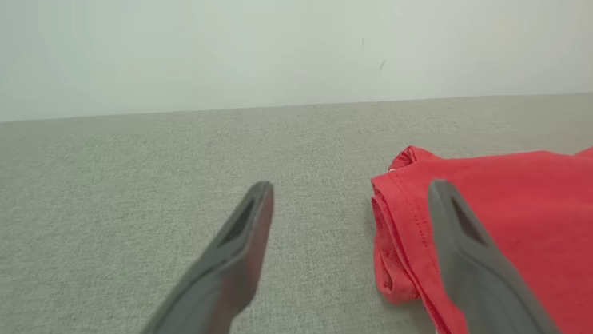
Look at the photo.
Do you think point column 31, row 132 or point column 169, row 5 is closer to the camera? point column 31, row 132
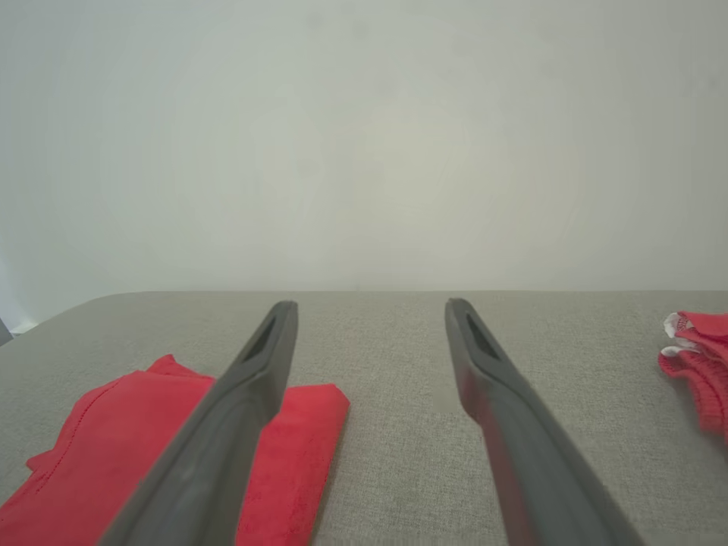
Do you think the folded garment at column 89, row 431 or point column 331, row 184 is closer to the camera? folded garment at column 89, row 431
